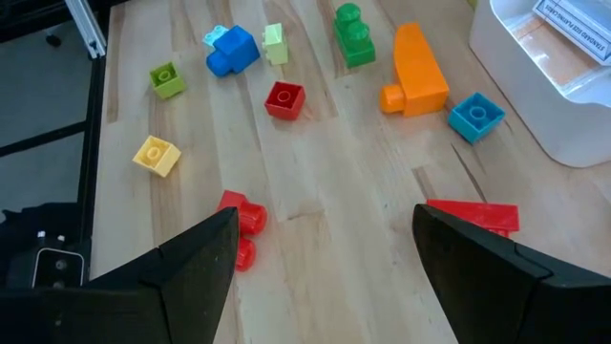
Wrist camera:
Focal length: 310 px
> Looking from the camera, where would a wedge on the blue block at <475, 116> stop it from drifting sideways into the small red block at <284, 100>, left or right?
Left
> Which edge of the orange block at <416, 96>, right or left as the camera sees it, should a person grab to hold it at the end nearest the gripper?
Left
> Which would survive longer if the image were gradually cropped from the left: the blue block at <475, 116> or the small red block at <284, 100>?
The blue block
